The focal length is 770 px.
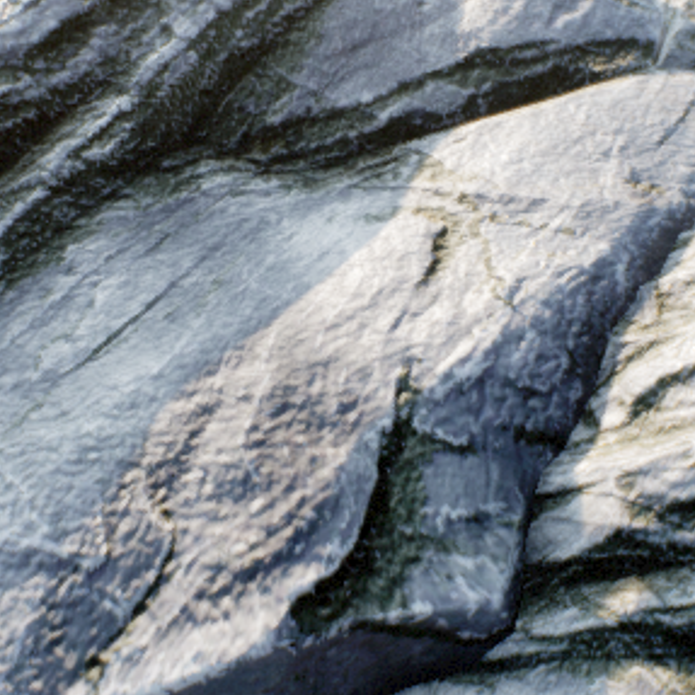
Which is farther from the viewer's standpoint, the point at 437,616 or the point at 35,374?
the point at 35,374

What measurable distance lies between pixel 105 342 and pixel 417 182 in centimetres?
356

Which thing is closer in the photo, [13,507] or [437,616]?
[437,616]

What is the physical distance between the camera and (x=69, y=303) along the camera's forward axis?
7.33 meters

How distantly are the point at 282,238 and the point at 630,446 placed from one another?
365 cm

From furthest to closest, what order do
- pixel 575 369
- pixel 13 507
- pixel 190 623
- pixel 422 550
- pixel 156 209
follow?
pixel 156 209, pixel 575 369, pixel 13 507, pixel 422 550, pixel 190 623

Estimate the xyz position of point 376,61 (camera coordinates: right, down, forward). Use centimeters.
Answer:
(36, -363, 939)

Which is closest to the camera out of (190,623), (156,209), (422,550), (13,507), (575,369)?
(190,623)

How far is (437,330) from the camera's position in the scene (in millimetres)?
6267

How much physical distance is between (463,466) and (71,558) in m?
2.77

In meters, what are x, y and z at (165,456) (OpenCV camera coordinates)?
(-1.35, 0.76, 5.80)

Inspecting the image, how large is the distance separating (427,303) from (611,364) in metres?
1.48

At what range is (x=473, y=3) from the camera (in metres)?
9.85

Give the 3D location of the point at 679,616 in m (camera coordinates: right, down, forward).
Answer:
(1.95, 1.54, 5.02)

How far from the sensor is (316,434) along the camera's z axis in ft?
18.5

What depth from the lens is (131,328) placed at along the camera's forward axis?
697 centimetres

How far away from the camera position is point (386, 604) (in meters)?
5.03

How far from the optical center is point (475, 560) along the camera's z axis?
5.24 metres

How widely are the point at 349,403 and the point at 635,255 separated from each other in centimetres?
283

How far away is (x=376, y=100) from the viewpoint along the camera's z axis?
905cm

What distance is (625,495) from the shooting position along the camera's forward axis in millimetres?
5334

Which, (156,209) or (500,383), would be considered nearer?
(500,383)

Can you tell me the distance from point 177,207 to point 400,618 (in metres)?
4.91
